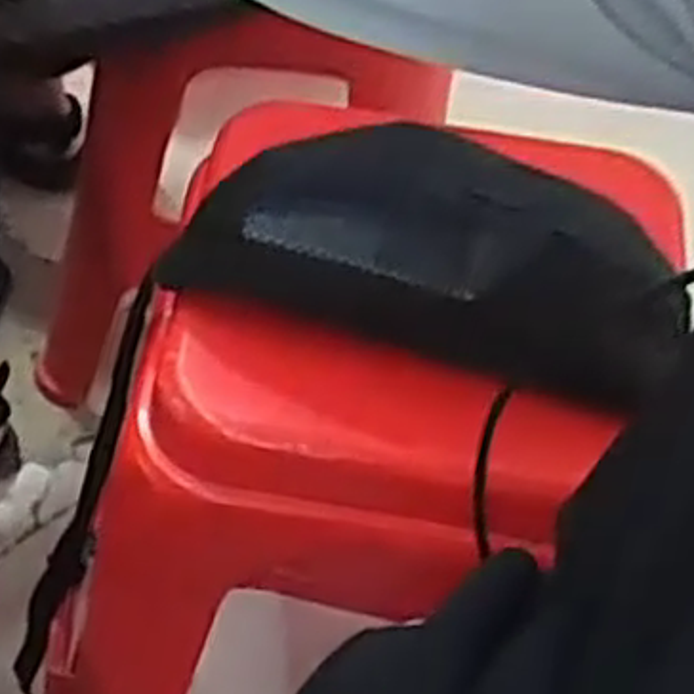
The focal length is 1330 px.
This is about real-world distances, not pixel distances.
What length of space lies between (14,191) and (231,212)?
82.7 centimetres

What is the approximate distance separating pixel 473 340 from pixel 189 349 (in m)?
0.143

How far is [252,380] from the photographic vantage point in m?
0.686

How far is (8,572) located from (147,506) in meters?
0.510

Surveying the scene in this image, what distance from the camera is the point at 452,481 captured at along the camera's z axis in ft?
2.276

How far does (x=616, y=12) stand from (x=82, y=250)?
3.460ft

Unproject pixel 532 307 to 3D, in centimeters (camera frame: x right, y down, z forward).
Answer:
(8.8, -1.7, 67.4)

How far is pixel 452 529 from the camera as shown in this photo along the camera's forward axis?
0.705 meters

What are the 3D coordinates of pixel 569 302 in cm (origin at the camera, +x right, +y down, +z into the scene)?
(10.5, -2.0, 67.4)

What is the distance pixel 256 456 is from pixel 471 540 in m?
0.122

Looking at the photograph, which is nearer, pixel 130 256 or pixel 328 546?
pixel 328 546

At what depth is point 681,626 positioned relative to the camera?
0.311m

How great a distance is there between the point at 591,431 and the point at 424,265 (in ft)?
0.385

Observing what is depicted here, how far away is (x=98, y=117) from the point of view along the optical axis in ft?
3.870

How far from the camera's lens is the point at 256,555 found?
724 millimetres

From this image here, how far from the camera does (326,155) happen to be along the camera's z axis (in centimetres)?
71.5

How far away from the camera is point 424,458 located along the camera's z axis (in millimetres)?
689

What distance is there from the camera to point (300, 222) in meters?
0.694

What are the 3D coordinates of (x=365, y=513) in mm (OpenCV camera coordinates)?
(9, 87, 700)
